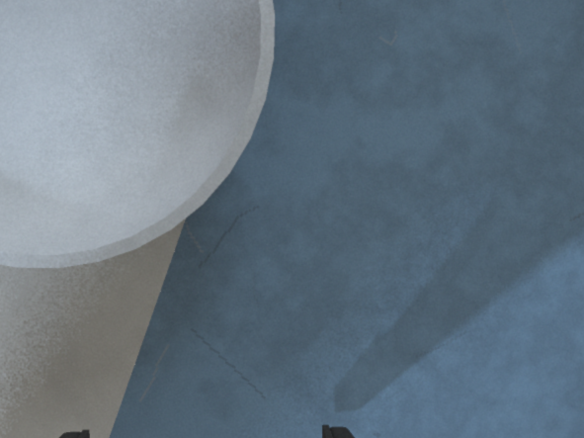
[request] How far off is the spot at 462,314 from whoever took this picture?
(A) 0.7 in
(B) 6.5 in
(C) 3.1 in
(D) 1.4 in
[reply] B
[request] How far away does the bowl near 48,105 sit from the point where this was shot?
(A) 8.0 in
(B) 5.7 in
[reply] B
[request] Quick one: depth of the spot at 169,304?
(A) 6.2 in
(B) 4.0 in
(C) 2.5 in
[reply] A
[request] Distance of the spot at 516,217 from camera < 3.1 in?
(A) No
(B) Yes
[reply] A
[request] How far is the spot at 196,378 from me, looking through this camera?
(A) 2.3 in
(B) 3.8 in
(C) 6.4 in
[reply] C
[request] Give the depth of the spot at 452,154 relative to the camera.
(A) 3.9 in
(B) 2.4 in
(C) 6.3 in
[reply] C
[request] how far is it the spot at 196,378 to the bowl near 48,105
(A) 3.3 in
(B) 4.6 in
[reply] A
